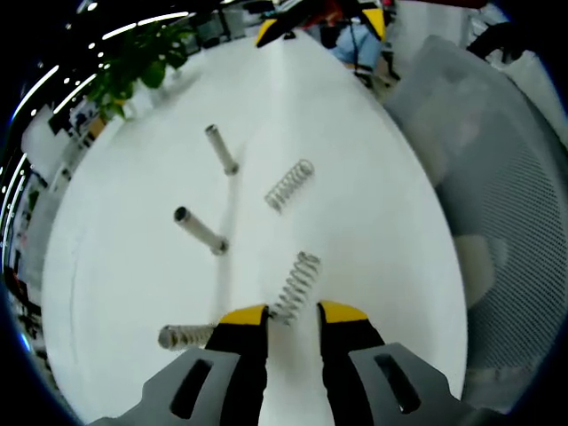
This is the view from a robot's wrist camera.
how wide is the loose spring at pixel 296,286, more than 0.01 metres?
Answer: Yes
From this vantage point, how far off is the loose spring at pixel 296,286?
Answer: Roughly 12.9 centimetres
